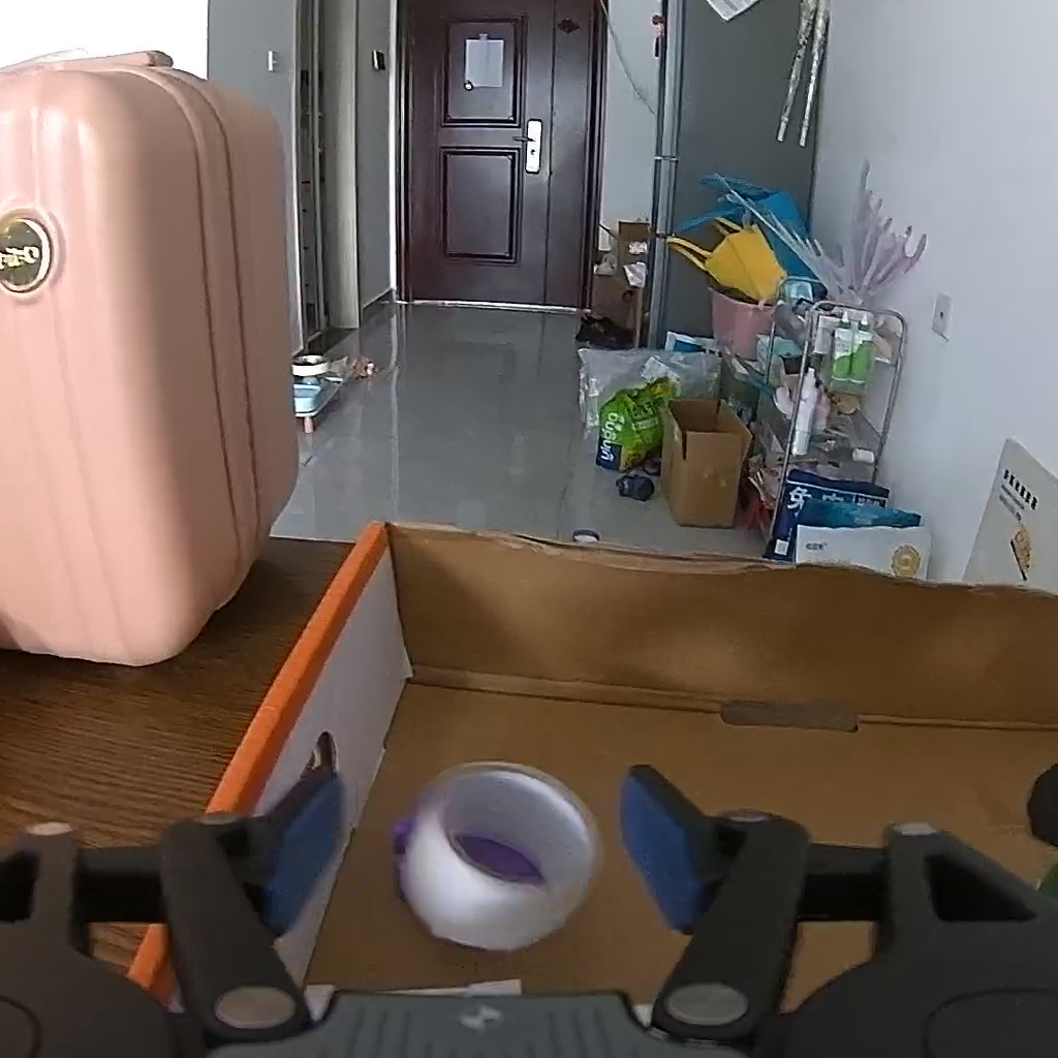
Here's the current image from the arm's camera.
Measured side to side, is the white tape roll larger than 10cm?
No.
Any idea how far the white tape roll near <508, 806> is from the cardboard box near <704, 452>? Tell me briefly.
Approximately 185.6cm.
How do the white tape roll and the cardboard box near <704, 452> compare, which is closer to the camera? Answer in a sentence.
It looks like the white tape roll is nearer.
